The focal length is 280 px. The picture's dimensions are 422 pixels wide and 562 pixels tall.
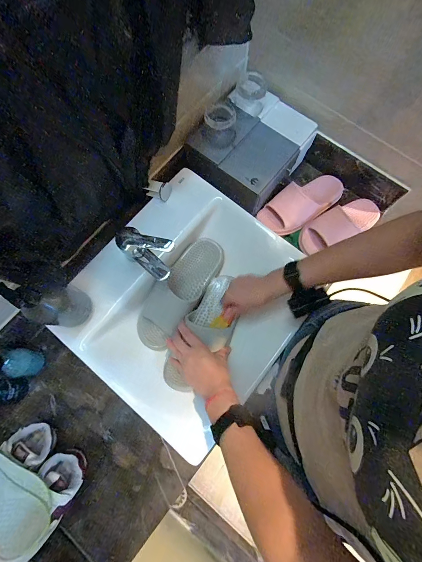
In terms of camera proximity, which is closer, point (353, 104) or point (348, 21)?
point (348, 21)

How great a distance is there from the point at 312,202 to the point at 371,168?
15.9 cm

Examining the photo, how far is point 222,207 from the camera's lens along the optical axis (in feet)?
2.02

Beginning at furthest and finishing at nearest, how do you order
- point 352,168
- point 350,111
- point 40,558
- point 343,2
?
1. point 352,168
2. point 350,111
3. point 40,558
4. point 343,2

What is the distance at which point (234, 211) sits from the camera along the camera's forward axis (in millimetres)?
611

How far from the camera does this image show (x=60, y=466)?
0.55 m

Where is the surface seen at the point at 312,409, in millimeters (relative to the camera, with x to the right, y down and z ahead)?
(119, 150, 322)

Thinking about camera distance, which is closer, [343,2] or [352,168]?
[343,2]

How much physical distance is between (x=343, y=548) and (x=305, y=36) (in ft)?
2.62

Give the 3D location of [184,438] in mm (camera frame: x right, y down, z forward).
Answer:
(-48, 289, 513)

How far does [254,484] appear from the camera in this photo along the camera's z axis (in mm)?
331

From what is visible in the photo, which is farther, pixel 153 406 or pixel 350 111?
pixel 350 111

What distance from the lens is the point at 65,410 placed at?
0.64 m

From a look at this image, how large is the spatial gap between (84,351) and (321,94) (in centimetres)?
75.0

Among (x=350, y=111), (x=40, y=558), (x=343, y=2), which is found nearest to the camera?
(x=343, y=2)

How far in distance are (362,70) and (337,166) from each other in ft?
0.68

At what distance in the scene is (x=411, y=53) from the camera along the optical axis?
0.46m

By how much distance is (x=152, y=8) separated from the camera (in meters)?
0.41

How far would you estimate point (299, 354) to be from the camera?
41.2 cm

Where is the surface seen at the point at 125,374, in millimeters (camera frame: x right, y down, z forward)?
(-164, 181, 540)

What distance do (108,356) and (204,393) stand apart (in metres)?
0.21

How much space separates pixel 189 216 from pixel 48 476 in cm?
57.4

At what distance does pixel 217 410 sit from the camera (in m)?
0.42
